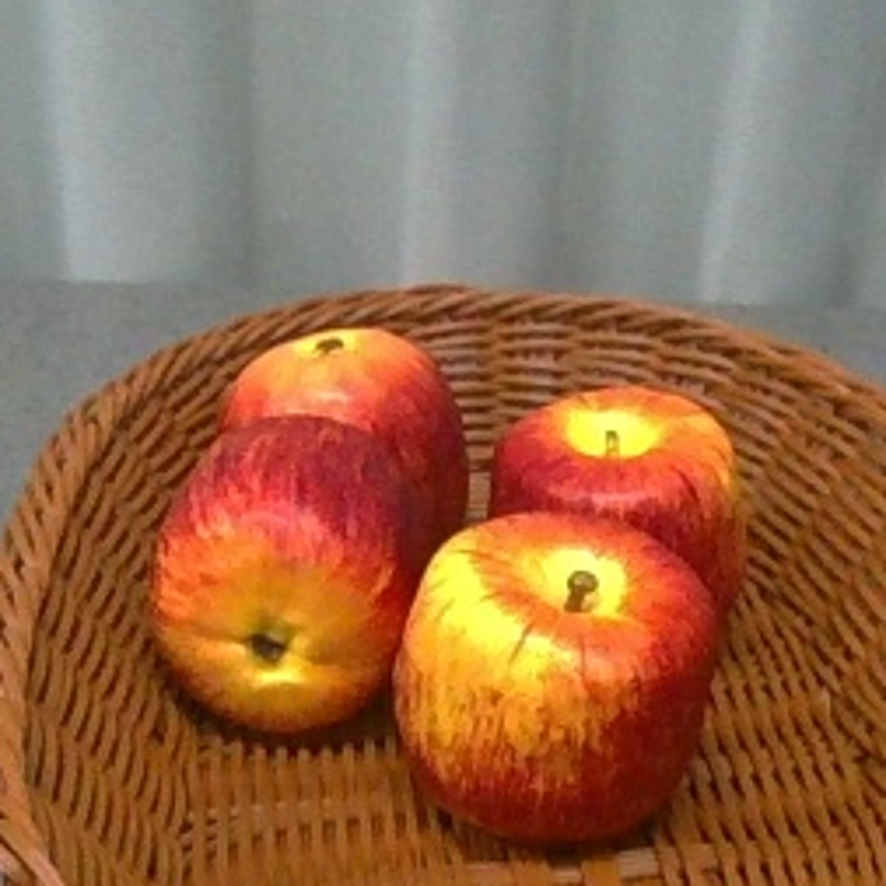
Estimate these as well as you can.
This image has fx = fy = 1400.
the apple @ <555, 663> span across - 6.4 cm
the apple @ <555, 663> distance from viewpoint - 27.6 cm
